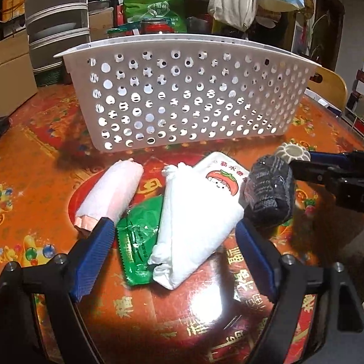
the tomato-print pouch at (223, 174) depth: 18.0 centimetres
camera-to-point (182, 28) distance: 89.0 centimetres
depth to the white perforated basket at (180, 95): 15.8 centimetres
